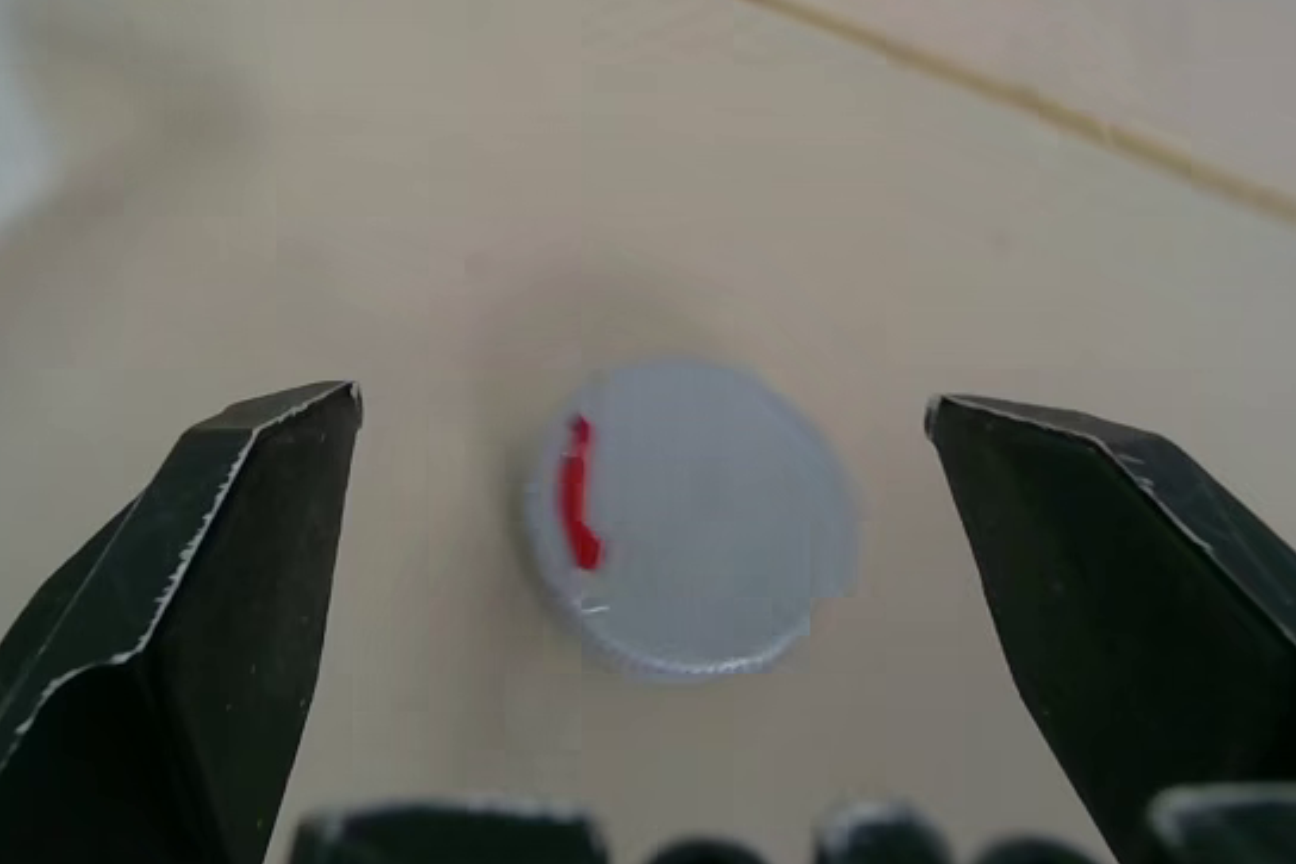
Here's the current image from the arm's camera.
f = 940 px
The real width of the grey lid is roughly 52 millimeters.
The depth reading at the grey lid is 149 millimeters.
